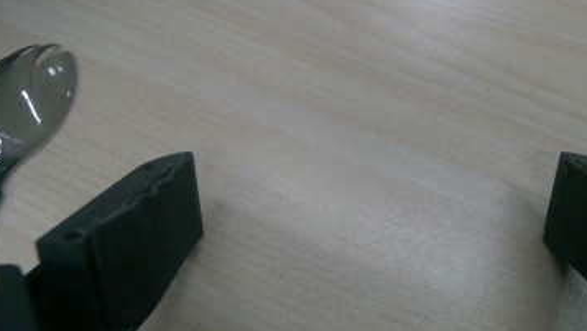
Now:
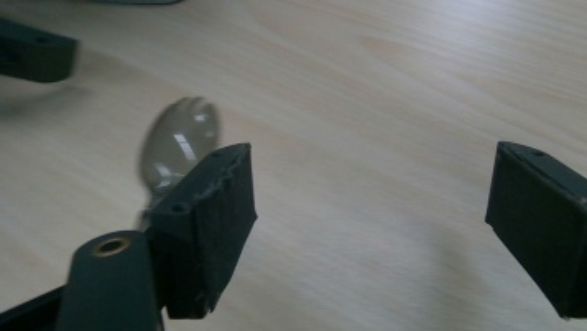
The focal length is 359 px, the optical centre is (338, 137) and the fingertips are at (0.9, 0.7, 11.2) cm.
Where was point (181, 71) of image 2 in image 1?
[33, 12]
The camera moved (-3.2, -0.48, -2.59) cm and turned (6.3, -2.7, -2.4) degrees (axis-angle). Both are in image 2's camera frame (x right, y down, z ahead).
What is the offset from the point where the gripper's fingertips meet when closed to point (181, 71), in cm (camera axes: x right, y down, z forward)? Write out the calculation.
Match in image 1: (33, 12)
Lens distortion: small
Corrected for the turn = (33, 12) rotated by (-6.3, 2.7, 2.4) degrees = (74, 47)
Shift in x = 74 - 181 = -107 px
Pixels from centre = 74 - 338 = -264 px
Depth = (focal length * move right - pixels from centre * move ahead) / shift = (359 * (-3.2) - (-264) * (-2.59)) / (-107) = (-1148.8 - 683.76) / (-107) = -1832.56 / (-107) = 17.1 cm
Right of the camera = (x - centre x) * depth / focal length = (181 - 338) * 17.1 / 359 = -7.5 cm
Down from the camera = (y - centre y) * depth / focal length = (71 - 137) * 17.1 / 359 = -3.1 cm
From the fingertips = (right, down, depth) - fingertips = (-7.5, -3.1, 17.1) - (0.9, 0.7, 11.2) = (-8.4, -3.8, 5.9) cm
Is that point where the fingertips would close? no
